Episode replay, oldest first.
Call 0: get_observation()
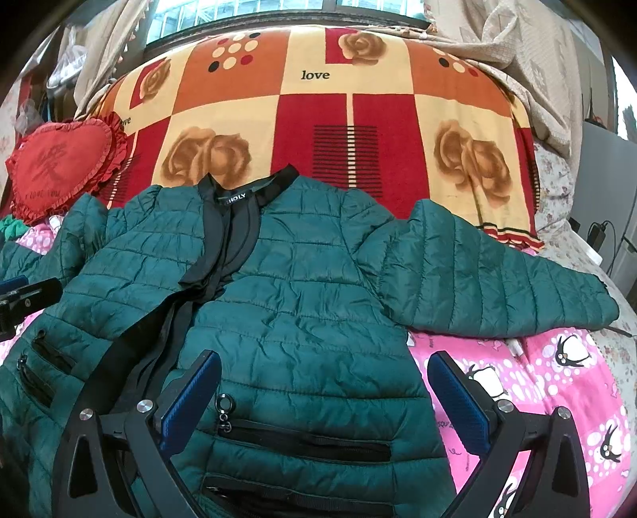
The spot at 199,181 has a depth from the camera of 0.382m.
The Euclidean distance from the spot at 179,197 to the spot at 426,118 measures 0.477m.
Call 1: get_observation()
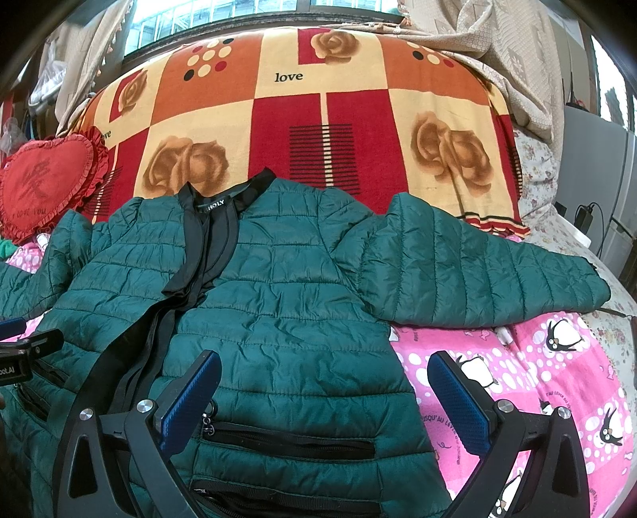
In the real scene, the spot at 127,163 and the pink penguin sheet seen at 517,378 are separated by 0.806m, point to point.
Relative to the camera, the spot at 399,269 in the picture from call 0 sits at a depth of 0.261m.
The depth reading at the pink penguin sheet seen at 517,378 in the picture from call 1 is 0.198m.
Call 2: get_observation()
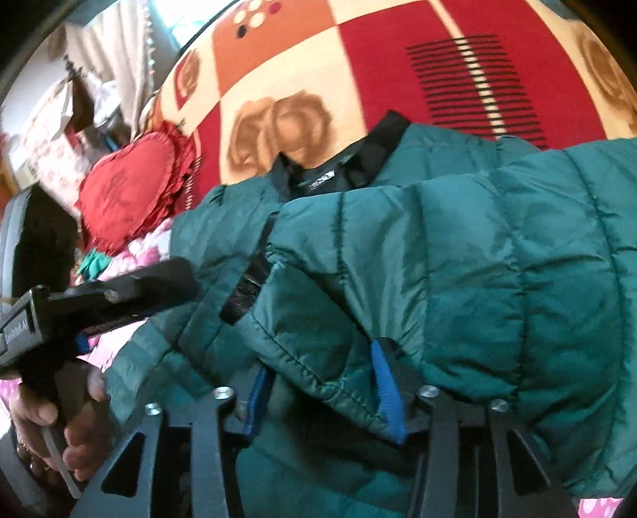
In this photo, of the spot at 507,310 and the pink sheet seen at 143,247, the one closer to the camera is the spot at 507,310.
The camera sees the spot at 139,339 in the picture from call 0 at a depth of 0.162m.
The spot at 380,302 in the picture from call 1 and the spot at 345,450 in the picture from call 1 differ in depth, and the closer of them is the spot at 345,450 in the picture from call 1.
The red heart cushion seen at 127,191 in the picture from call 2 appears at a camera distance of 0.457m.
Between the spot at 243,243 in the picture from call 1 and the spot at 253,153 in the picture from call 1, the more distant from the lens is the spot at 253,153 in the picture from call 1.
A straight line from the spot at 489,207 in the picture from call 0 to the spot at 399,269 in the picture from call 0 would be 0.277m long.
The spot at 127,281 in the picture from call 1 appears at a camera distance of 0.251m.
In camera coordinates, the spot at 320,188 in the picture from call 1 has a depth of 0.395m.
